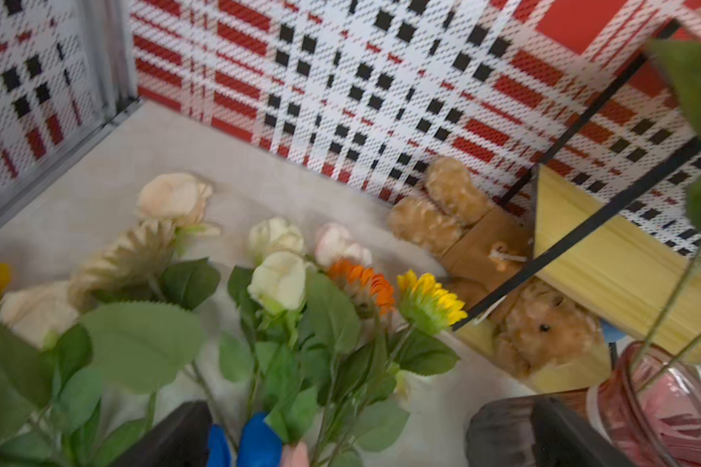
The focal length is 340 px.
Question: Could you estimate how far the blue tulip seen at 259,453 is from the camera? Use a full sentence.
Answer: Seen from the camera, the blue tulip seen at 259,453 lies at a depth of 27.7 centimeters.

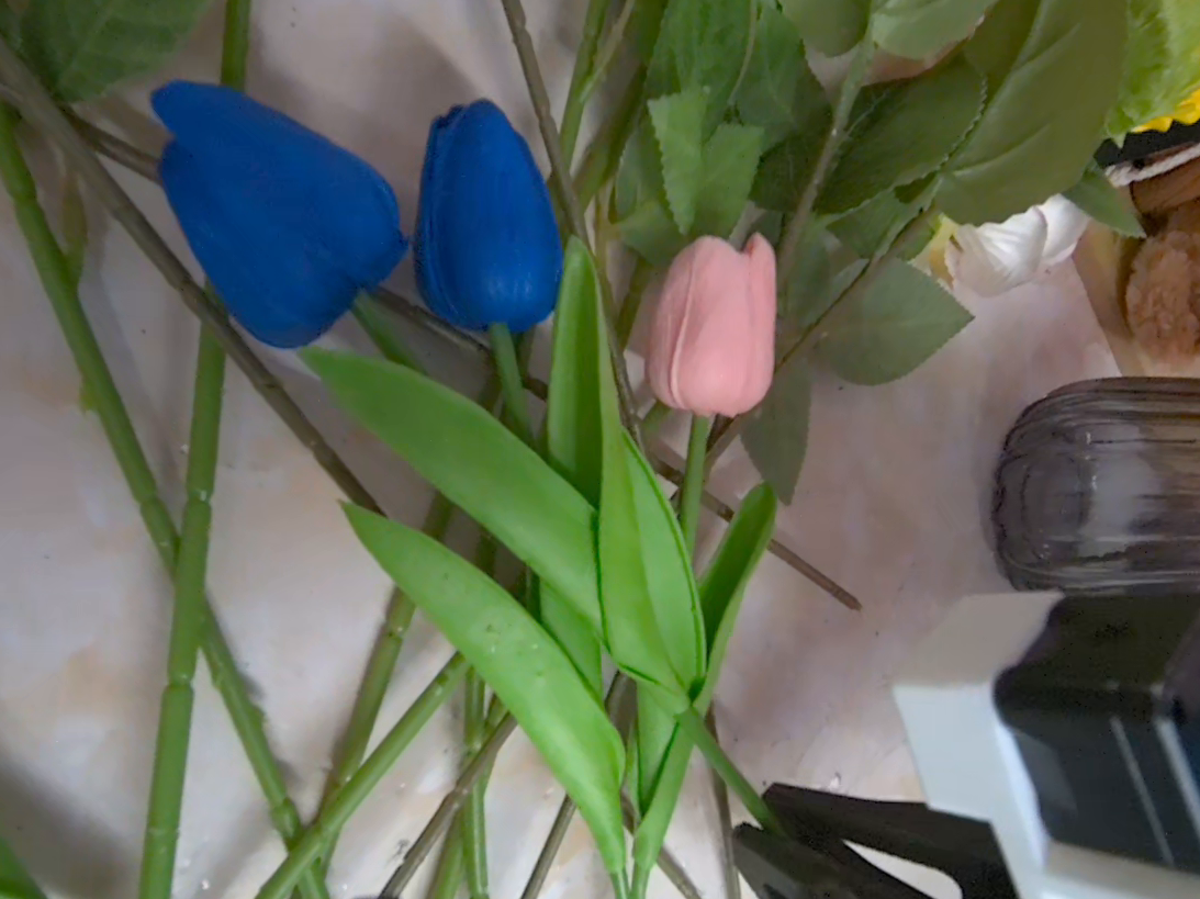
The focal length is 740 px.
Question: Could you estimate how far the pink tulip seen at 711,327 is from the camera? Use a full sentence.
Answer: Seen from the camera, the pink tulip seen at 711,327 lies at a depth of 18.3 centimeters.

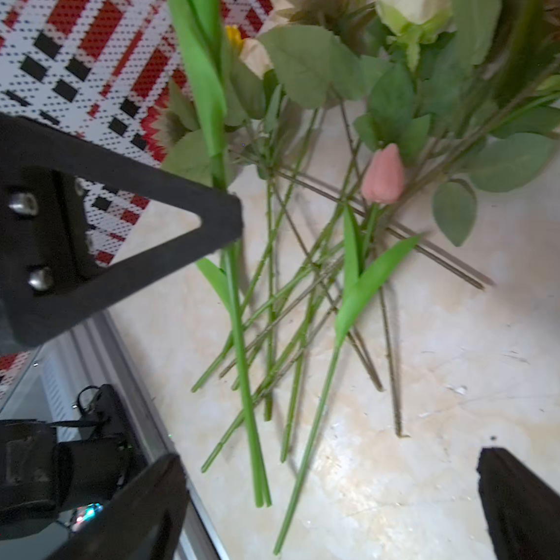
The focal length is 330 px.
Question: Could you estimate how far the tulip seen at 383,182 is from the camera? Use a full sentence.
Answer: Seen from the camera, the tulip seen at 383,182 lies at a depth of 26.7 centimeters.

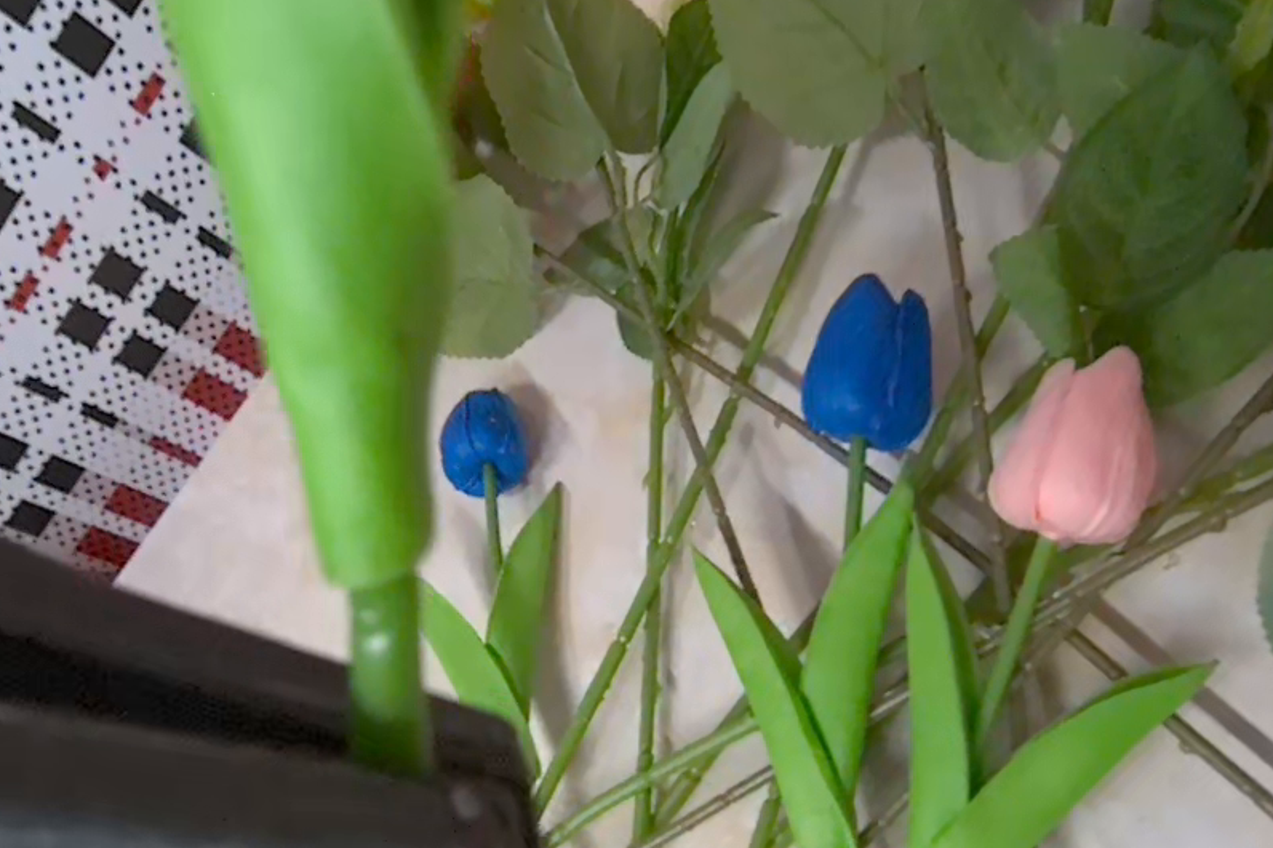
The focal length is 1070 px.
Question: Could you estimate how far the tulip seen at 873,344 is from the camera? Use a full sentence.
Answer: Seen from the camera, the tulip seen at 873,344 lies at a depth of 30.0 centimeters.

